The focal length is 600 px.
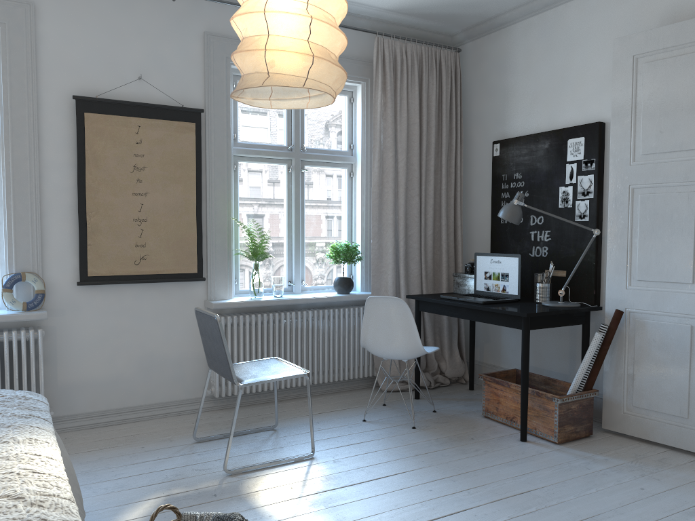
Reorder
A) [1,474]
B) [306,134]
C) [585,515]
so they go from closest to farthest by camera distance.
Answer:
[1,474] < [585,515] < [306,134]

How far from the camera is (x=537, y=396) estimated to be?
3.56m

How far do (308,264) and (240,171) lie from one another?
34.1 inches

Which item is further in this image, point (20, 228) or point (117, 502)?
point (20, 228)

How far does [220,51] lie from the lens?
4.02 meters

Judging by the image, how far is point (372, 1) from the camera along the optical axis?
4.18m

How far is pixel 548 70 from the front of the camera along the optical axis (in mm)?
4170

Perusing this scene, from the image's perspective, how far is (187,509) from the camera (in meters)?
2.63

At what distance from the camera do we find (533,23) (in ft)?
14.0

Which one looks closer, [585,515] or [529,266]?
[585,515]

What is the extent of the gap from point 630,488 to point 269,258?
273 centimetres

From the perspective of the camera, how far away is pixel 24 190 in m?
3.49

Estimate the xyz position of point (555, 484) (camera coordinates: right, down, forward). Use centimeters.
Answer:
(100, 102, 290)

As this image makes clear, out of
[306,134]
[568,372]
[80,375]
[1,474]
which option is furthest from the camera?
[306,134]

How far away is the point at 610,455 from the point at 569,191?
168cm

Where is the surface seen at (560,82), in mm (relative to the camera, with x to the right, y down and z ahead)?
(1447, -1283, 4081)

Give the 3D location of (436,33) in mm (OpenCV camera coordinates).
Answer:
(709, -1906, 4818)

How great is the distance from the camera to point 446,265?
15.4 ft

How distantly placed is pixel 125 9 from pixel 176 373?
234 cm

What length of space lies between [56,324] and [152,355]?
608 mm

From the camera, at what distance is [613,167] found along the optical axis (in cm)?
356

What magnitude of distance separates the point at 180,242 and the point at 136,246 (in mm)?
283

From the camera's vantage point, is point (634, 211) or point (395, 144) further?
point (395, 144)
